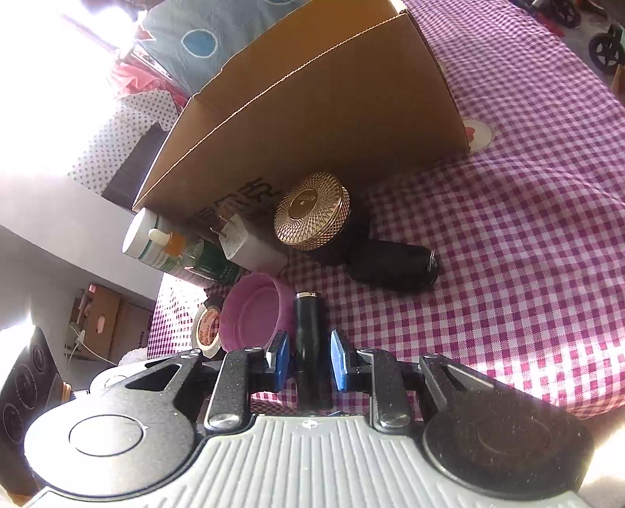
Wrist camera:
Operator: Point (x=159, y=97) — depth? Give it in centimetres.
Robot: About 108.5 cm
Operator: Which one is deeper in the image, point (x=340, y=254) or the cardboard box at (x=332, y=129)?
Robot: Point (x=340, y=254)
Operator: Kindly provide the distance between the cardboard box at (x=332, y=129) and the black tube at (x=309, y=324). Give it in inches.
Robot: About 4.5 in
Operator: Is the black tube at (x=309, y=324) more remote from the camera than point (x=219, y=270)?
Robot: No
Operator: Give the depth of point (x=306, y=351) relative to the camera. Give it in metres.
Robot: About 0.135 m
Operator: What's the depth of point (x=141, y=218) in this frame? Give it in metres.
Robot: About 0.232 m
